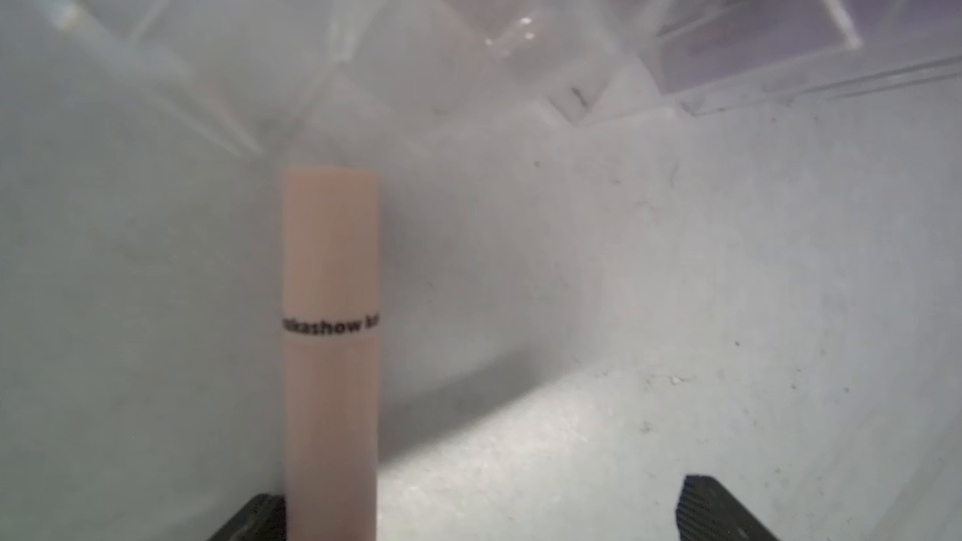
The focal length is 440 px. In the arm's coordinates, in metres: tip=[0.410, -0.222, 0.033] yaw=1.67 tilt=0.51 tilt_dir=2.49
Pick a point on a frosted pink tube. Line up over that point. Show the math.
Frosted pink tube: pixel (339, 309)
Spot straight below the gripper: (440, 476)
Error right in the picture: about -0.025 m
Error up in the picture: about 0.044 m
Picture right, in the arm's axes = (cos(yaw), sin(yaw)) = (cos(1.67), sin(1.67)) = (-0.099, 0.995)
Picture up, in the arm's axes = (-sin(yaw), cos(yaw)) = (-0.995, -0.099)
Move = error right * picture right + error up * picture up = -0.025 * (-0.099, 0.995) + 0.044 * (-0.995, -0.099) = (-0.041, -0.029) m
Goal = tip + move = (0.410, -0.222) + (-0.041, -0.029) = (0.369, -0.251) m
Length of the move = sqrt((-0.041)^2 + (-0.029)^2) = 0.050 m
Lined up already (within 0.02 m)? 0.050 >= 0.02, so no
